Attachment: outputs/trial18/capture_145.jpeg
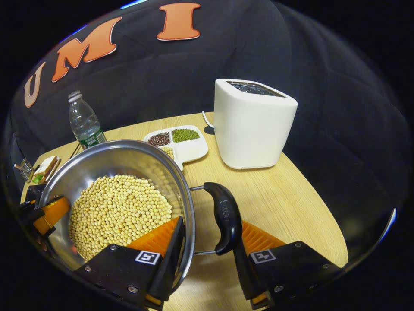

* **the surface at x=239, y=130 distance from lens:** 21.6 cm
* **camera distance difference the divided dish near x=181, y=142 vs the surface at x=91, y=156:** 16.6 cm
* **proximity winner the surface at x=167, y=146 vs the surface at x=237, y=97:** The surface at x=237, y=97
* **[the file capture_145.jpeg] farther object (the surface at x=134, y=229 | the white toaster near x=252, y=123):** The white toaster near x=252, y=123
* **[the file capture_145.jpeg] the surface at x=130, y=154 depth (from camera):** 18.8 cm
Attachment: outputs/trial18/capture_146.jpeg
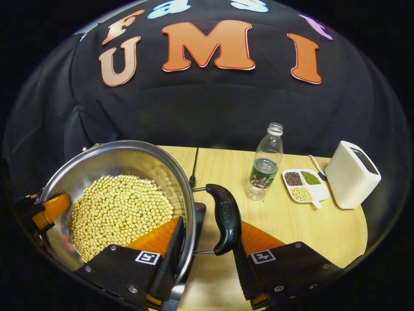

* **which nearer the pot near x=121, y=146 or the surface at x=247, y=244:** The surface at x=247, y=244
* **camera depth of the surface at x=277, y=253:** 5.5 cm
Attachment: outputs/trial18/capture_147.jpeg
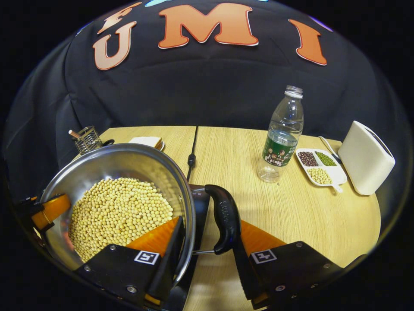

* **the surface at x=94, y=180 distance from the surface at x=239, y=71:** 53.4 cm
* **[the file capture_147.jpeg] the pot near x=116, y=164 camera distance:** 20.6 cm
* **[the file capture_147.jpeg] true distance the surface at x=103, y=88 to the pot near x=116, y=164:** 66.2 cm
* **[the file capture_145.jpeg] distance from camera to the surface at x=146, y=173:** 20.3 cm
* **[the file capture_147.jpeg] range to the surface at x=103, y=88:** 49.8 cm
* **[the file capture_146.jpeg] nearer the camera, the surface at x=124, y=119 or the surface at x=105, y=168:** The surface at x=105, y=168
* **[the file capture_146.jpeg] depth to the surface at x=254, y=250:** 6.9 cm
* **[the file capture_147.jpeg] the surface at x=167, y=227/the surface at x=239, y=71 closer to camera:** The surface at x=167, y=227
